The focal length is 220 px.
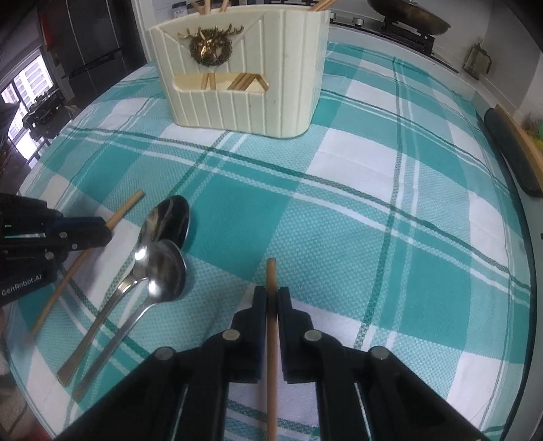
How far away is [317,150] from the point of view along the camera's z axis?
0.188m

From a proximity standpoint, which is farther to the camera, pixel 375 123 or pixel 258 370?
pixel 375 123

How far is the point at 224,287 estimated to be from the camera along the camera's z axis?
128 millimetres

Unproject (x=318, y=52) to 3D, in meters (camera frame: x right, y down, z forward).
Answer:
(0.038, -0.137, 0.135)

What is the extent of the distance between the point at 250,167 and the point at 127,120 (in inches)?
8.69

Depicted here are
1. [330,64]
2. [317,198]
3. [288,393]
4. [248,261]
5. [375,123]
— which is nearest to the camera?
[288,393]

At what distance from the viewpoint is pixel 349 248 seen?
0.462 ft

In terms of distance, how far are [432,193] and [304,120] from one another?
0.140 metres

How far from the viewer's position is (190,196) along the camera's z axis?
0.162m

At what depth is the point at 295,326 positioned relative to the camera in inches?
3.22

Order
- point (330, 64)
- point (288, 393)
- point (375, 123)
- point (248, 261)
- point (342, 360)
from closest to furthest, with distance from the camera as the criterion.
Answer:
1. point (342, 360)
2. point (288, 393)
3. point (248, 261)
4. point (375, 123)
5. point (330, 64)

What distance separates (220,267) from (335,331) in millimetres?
82

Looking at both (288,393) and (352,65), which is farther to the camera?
(352,65)

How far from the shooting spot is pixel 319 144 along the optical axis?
0.192 meters

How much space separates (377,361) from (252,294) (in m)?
0.085

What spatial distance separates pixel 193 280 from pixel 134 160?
0.494 ft

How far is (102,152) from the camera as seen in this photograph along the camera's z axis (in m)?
0.203

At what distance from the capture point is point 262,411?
8.9cm

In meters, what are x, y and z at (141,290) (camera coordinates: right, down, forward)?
(-0.090, 0.046, 0.124)

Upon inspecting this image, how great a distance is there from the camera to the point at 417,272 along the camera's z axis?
129mm

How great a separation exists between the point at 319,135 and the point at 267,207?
0.324 feet

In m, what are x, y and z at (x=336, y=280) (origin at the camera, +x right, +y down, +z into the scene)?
(0.041, 0.037, 0.129)

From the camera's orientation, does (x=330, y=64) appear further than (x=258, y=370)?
Yes
